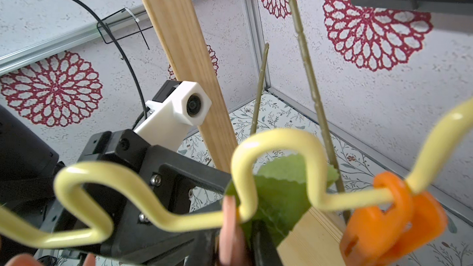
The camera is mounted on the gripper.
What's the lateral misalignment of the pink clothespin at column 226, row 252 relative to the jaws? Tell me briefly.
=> Should be 0.1 inches to the left.
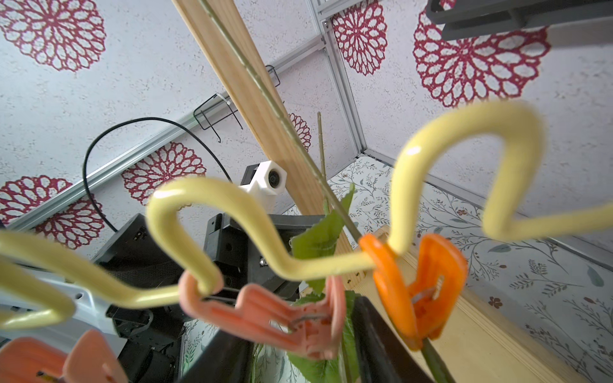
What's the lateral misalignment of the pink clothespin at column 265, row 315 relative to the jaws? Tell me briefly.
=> Should be 0.6 inches to the left.
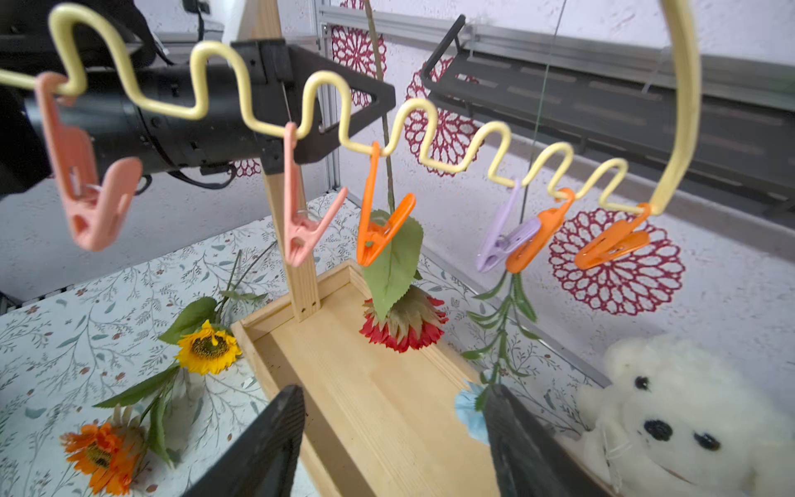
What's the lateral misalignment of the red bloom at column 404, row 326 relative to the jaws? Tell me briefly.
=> Should be 0.4 inches to the right.
